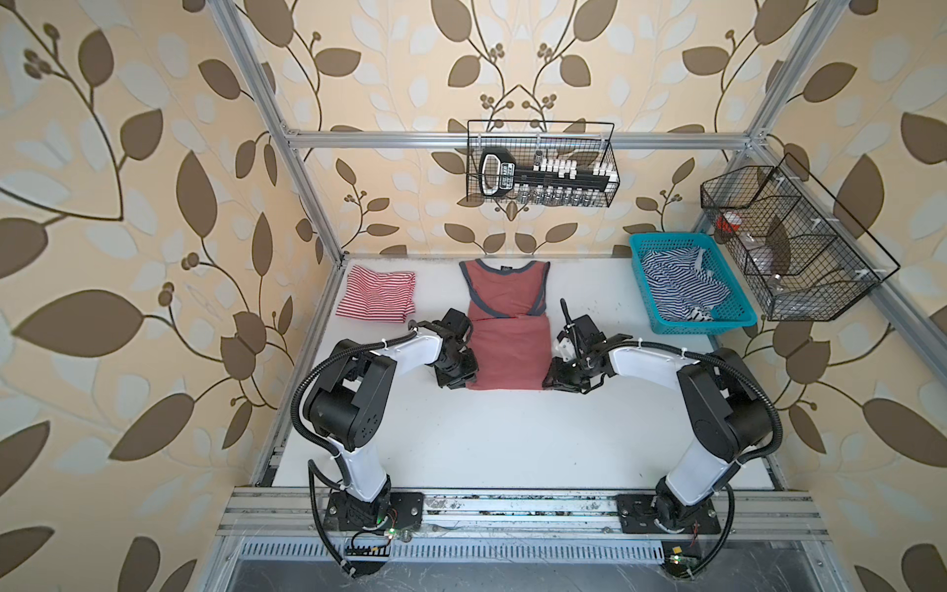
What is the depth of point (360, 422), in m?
0.480
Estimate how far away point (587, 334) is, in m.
0.777
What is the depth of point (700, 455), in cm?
55.6
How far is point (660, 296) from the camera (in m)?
1.088
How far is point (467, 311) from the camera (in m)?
1.083
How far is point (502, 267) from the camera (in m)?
1.195
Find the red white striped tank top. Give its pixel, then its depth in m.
(369, 294), 1.112 m
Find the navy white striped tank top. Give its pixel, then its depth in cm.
(682, 287), 110.6 cm
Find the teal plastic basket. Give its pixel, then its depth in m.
(687, 287), 1.103 m
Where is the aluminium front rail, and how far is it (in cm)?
(449, 515), 76.4 cm
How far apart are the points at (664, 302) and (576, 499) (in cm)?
61.4
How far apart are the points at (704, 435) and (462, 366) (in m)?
0.490
